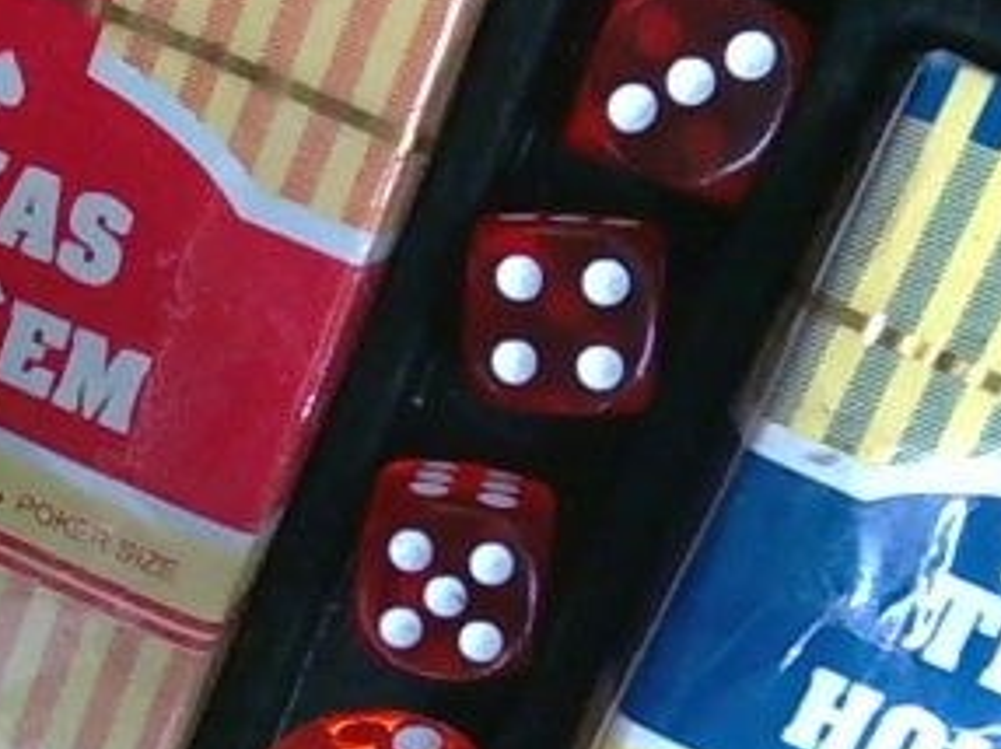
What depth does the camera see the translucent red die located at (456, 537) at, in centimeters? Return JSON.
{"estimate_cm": 12}
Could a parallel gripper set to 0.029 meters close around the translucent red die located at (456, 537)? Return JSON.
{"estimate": true}
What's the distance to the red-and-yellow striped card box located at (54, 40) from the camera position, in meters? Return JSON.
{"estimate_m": 0.11}
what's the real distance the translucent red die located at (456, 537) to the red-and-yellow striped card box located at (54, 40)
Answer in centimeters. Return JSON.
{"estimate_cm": 5}
